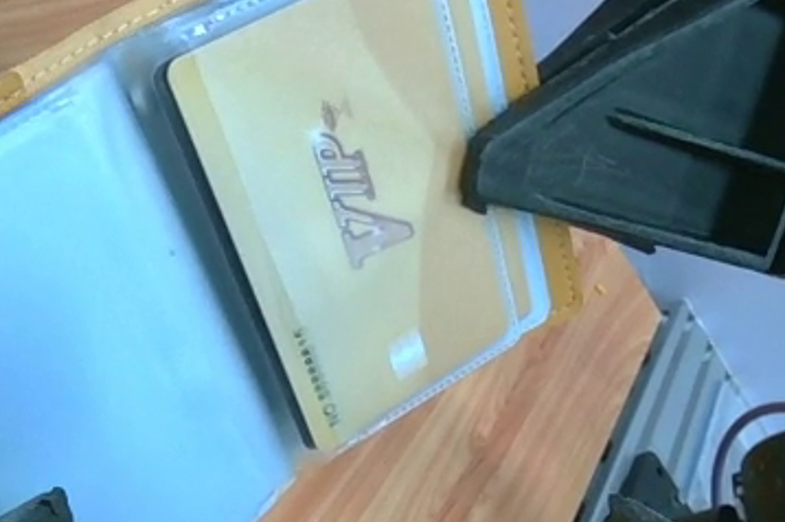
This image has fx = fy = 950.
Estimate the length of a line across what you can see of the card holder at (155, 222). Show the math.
True span ~ 9.3 cm
Edges: (61, 47), (291, 476)
Span in the image = sqrt((291 - 61)**2 + (476 - 47)**2) = 487 px
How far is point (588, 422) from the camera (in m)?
0.563
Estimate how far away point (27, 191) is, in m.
0.147
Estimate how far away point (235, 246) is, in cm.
17.2
